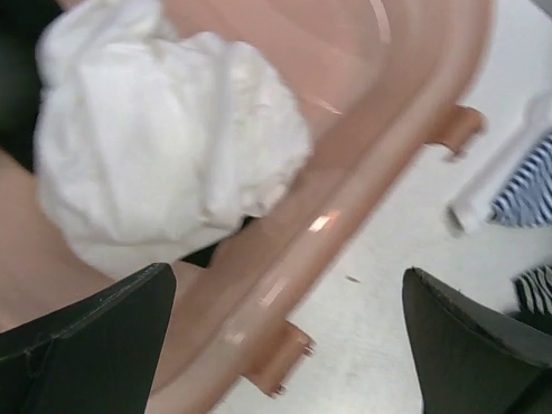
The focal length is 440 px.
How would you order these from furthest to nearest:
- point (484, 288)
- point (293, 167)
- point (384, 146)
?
point (484, 288)
point (293, 167)
point (384, 146)

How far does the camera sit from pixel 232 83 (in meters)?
0.244

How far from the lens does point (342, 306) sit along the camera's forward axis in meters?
0.370

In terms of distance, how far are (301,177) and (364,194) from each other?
0.063 metres

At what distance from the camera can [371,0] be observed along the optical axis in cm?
34.5

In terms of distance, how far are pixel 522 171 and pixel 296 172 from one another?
25.4 centimetres

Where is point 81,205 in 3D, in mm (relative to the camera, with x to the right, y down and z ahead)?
(-99, -1, 230)

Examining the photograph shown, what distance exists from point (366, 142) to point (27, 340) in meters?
0.234

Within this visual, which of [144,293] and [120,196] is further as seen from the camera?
[120,196]

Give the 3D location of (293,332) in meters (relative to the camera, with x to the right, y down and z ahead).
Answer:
(0.009, 0.065, 0.225)

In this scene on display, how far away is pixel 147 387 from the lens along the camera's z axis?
129 mm

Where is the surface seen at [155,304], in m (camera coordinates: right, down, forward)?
(-0.037, 0.030, 0.135)

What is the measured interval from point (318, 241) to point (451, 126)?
0.365 feet

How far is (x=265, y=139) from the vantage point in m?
0.278

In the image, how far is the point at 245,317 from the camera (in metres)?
0.234

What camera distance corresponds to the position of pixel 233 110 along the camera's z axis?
244 mm

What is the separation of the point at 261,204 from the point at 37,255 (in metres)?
0.141

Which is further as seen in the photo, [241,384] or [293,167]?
[241,384]

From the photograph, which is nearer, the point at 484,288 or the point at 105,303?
the point at 105,303

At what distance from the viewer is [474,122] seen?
0.882 ft

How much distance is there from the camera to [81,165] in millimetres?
228

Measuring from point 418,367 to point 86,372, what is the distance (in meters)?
0.090

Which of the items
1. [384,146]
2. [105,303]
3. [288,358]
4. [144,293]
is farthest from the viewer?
[384,146]
